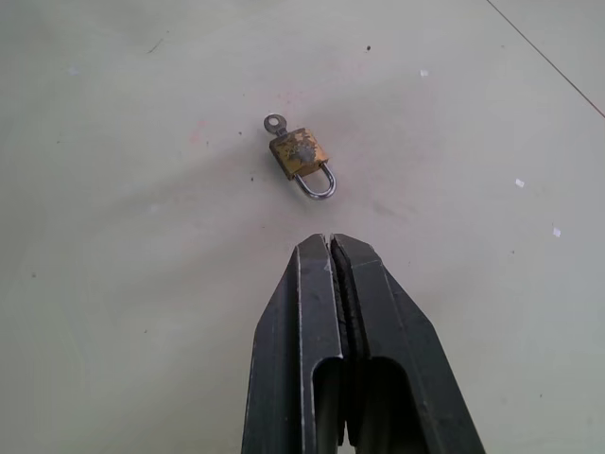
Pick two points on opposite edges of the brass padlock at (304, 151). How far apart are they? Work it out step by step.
Physical size ≈ 2.3 cm
Edge pixels: (281, 167), (318, 143)
Size in the image = √((318 - 281)² + (167 - 143)²) = 44 px
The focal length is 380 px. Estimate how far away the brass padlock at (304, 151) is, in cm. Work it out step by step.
Distance from the camera = focal length × physical size / size in the image = 380 × 2.3 / 44 = 19.9 cm
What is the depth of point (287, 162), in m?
0.187
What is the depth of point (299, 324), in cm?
6.3
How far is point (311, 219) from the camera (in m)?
0.184
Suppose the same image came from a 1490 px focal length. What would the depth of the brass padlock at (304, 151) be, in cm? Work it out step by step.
Distance from the camera = focal length × physical size / size in the image = 1490 × 2.3 / 44 = 77.9 cm
